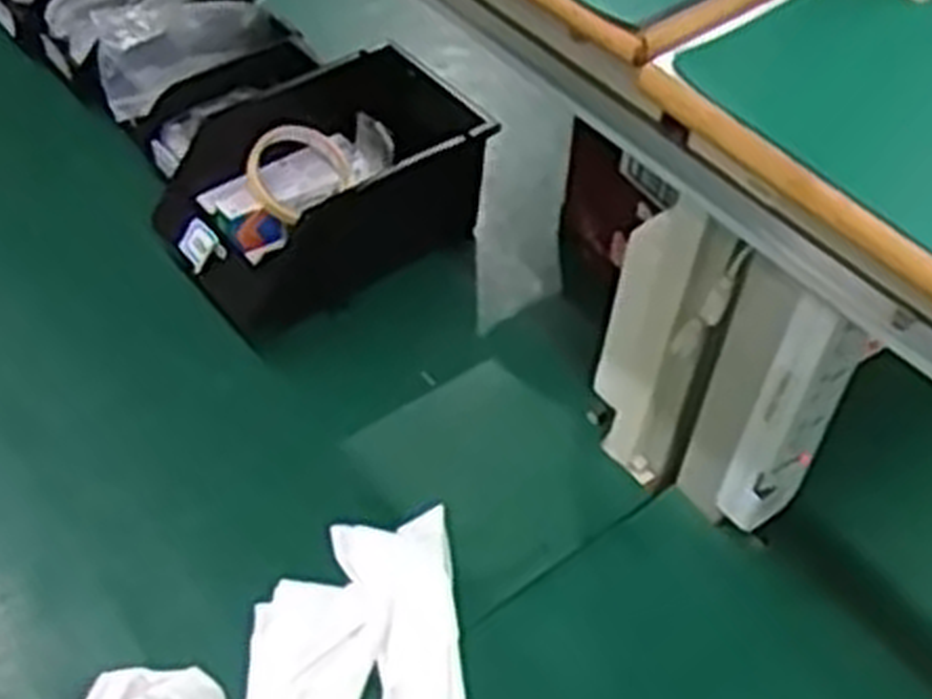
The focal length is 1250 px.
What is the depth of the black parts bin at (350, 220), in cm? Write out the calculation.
Opposite edges: (176, 261), (476, 109)
Actual size ~ 28.3 cm
Apparent size = sqrt((476 - 176)**2 + (261 - 109)**2) = 336 px
Distance from the camera = focal length * actual size / apparent size = 1250 * 28.3 / 336 = 105.3 cm
